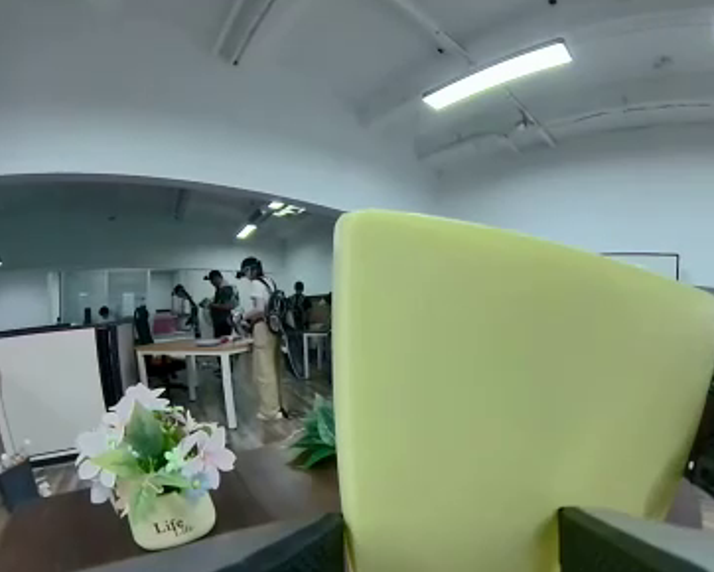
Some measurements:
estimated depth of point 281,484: 1.5 ft
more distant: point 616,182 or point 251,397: Point 251,397
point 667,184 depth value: 5.8 ft
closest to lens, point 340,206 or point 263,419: Point 263,419
